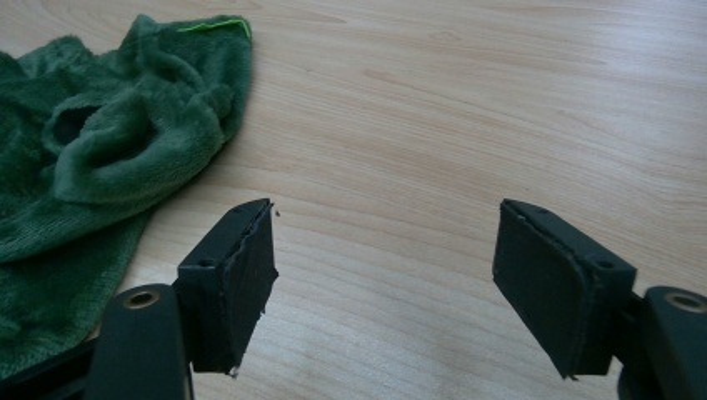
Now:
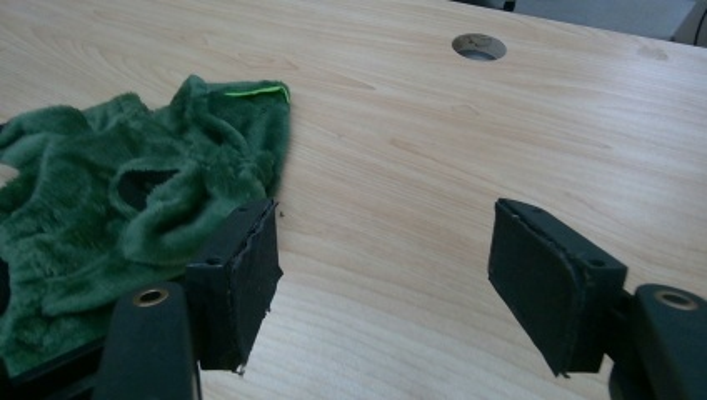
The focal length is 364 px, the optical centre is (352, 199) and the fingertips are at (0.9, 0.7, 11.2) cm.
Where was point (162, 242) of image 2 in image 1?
[96, 176]
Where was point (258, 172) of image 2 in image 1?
[210, 100]
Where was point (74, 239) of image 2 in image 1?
[1, 185]
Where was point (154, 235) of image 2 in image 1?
[86, 169]
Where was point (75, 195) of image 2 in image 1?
[3, 140]
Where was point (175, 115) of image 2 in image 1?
[124, 59]
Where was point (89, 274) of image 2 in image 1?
[15, 219]
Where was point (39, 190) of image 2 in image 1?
out of view
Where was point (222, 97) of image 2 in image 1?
[173, 33]
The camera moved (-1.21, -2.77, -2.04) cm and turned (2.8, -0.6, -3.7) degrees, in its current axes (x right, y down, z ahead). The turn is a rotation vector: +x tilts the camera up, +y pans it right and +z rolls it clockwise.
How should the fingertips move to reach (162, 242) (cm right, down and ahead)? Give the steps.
Same point in image 1: (96, 176)
Lens distortion: small
Without the rotation = (96, 176) rotated by (-2.8, 0.6, 3.7) degrees = (104, 178)
Parallax in y = 178 - 242 = -64 px
Pixels from centre = 178 - 199 = -21 px
Depth = (focal length * move down - pixels from centre * move ahead) / parallax = (364 * (-2.77) - (-21) * (-2.04)) / (-64) = (-1008.28 - 42.84) / (-64) = -1051.12 / (-64) = 16.4 cm
Right of the camera = (x - centre x) * depth / focal length = (162 - 352) * 16.4 / 364 = -8.6 cm
Down from the camera = (y - centre y) * depth / focal length = (242 - 199) * 16.4 / 364 = 1.9 cm
Offset = (right, down, depth) - fingertips = (-8.6, 1.9, 16.4) - (0.9, 0.7, 11.2) = (-9.5, 1.2, 5.2) cm
Would closing now pinch that exact spot? no
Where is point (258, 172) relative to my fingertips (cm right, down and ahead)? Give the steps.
Same point in image 1: (210, 100)
Lens distortion: small
Without the rotation = (210, 100) rotated by (-2.8, 0.6, 3.7) degrees = (222, 111)
Parallax in y = 111 - 172 = -61 px
Pixels from centre = 111 - 199 = -88 px
Depth = (focal length * move down - pixels from centre * move ahead) / parallax = (364 * (-2.77) - (-88) * (-2.04)) / (-61) = (-1008.28 - 179.52) / (-61) = -1187.8 / (-61) = 19.5 cm
Right of the camera = (x - centre x) * depth / focal length = (258 - 352) * 19.5 / 364 = -5.0 cm
Down from the camera = (y - centre y) * depth / focal length = (172 - 199) * 19.5 / 364 = -1.4 cm
Offset = (right, down, depth) - fingertips = (-5.0, -1.4, 19.5) - (0.9, 0.7, 11.2) = (-5.9, -2.1, 8.3) cm
Would closing now pinch that exact spot? no
